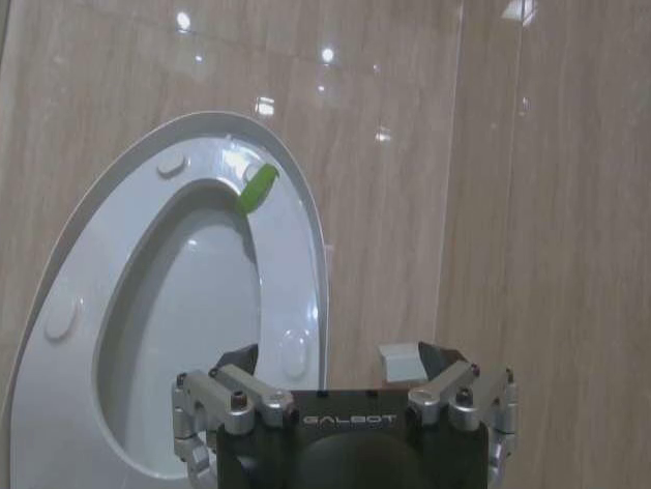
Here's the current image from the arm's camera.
[request] Which one is farther, camera-wise: the spot at (471, 106) or the toilet lid at (302, 256)? Tell me briefly.
[reply] The spot at (471, 106), by depth.
[request] Which one is farther, camera-wise: the spot at (628, 385) or the spot at (154, 182)? Tell me briefly.
[reply] The spot at (154, 182), by depth.
[request] Depth reading at the spot at (28, 293) in inches? Answer in a sentence.
[reply] I'd estimate 28.6 inches.
[request] Straight-line distance, the spot at (628, 385) to the toilet lid at (302, 256) in inches? Tell me briefly.
[reply] Approximately 15.7 inches.
[request] What's the camera depth reading for the spot at (98, 40) in inches? Tell me briefly.
[reply] Maybe 31.4 inches.
[request] What is the depth value of the spot at (398, 81) in inches? Tell me briefly.
[reply] Close to 33.0 inches.
[request] What's the range from the camera to the spot at (437, 257) in inches? Answer in a sentence.
[reply] The camera is 31.2 inches from the spot at (437, 257).
